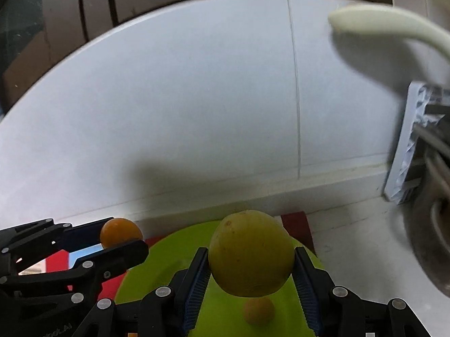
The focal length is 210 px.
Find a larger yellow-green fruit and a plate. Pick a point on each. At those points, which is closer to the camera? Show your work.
Larger yellow-green fruit: pixel (251, 253), depth ≈ 9.1 cm
Plate: pixel (166, 247), depth ≈ 22.0 cm
Compare the depths: 9.1 < 22.0
Answer: larger yellow-green fruit
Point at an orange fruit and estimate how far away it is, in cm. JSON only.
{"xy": [121, 231], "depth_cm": 13.1}
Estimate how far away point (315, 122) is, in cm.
19.5
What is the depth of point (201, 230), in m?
0.231
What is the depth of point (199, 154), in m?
0.202
